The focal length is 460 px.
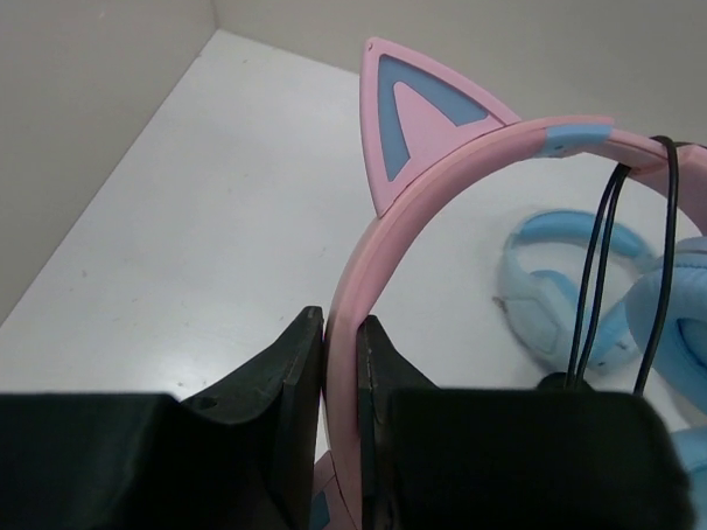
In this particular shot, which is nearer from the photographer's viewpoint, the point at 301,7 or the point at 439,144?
the point at 439,144

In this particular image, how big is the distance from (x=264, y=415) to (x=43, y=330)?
1.829ft

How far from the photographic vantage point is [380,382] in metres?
0.088

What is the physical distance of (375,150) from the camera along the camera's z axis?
12.9 centimetres

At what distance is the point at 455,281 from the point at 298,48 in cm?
45.0

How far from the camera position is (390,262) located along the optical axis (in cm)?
13.0

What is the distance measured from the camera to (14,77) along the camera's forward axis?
41.9 cm

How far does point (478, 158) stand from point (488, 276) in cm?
48.9

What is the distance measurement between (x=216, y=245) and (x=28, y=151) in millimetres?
214

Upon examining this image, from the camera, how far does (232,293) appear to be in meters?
0.551

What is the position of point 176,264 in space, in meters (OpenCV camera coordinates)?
(-0.216, -0.001, 0.560)

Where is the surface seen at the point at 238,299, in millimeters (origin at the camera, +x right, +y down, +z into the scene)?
(-137, 41, 549)

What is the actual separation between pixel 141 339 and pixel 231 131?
31.6 cm

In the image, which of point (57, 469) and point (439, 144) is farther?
point (439, 144)

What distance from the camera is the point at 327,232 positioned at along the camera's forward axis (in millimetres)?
601

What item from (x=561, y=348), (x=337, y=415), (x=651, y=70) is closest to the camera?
(x=337, y=415)

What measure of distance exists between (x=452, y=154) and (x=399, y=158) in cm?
1.5

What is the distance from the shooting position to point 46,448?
3.2 centimetres

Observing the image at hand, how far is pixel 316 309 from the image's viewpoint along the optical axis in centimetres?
14.9

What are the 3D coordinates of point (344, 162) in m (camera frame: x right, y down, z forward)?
(-0.012, -0.145, 0.654)

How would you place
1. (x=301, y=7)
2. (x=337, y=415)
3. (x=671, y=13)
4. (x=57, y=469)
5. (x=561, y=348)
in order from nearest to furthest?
(x=57, y=469) → (x=337, y=415) → (x=561, y=348) → (x=671, y=13) → (x=301, y=7)

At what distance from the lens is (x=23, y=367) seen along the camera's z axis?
1.607ft
